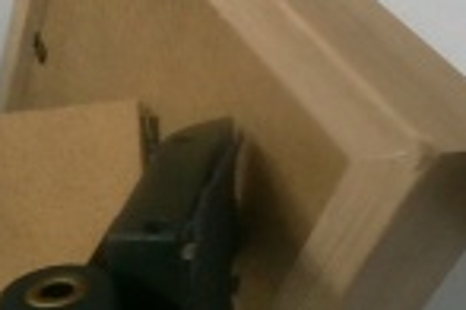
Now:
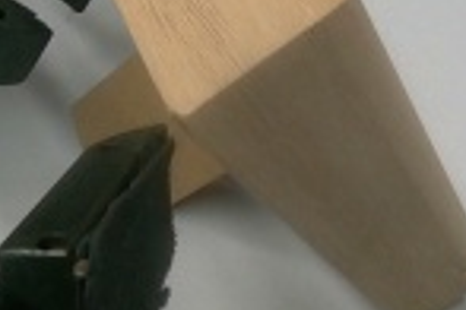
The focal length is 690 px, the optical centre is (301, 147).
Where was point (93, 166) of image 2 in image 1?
on the gripper
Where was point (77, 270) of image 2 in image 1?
on the gripper
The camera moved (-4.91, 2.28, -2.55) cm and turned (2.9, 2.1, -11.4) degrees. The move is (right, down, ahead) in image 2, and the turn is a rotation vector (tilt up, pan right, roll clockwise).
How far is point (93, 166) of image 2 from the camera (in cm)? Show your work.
Same point in image 1: it moves with the camera, so can't triangulate
Depth by eye ≈ 8.8 cm
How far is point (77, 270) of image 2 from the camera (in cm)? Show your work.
Same point in image 1: it moves with the camera, so can't triangulate
Depth by eye ≈ 6.9 cm
